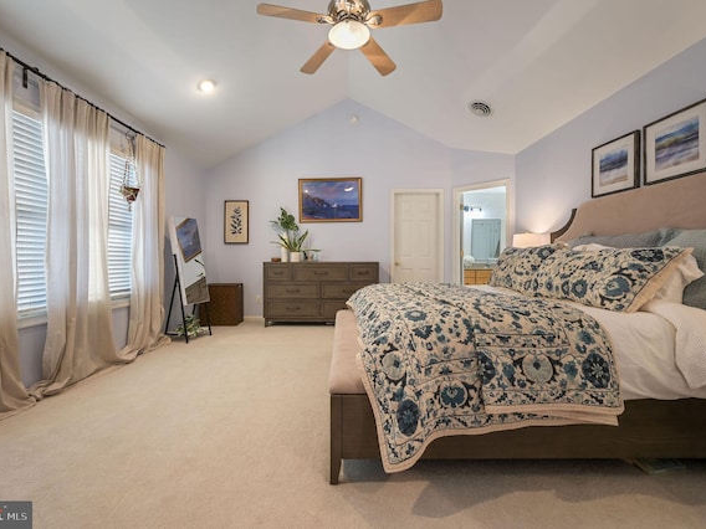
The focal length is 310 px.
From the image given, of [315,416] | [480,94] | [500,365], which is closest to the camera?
[500,365]

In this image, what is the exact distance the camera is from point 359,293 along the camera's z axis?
250 cm

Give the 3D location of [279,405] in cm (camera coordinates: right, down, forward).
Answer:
(-49, 92, 202)

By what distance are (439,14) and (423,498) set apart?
8.30 feet

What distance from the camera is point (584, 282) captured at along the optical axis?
174 centimetres

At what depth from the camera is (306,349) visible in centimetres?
326

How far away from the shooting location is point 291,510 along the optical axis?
3.86 feet

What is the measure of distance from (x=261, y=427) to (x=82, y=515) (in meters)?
0.79

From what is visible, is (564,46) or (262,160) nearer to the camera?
(564,46)

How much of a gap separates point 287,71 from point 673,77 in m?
3.34

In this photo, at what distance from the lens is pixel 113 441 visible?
1.60 meters

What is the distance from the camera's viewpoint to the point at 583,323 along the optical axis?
4.40 feet

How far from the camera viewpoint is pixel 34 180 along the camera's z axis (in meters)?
2.17

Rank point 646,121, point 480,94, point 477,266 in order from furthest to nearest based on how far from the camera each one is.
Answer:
point 477,266 → point 480,94 → point 646,121

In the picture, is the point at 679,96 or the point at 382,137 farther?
the point at 382,137

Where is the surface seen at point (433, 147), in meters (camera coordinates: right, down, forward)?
(1.22, -1.79, 4.80)

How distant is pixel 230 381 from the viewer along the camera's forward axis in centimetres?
241

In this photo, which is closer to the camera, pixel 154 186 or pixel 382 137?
pixel 154 186

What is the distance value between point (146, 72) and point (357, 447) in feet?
11.3

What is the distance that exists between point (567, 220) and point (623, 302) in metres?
1.97

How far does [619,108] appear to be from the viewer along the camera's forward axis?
2.60 meters

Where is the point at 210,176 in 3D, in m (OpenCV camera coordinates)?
(-2.26, -1.38, 4.85)

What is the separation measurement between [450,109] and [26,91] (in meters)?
3.91
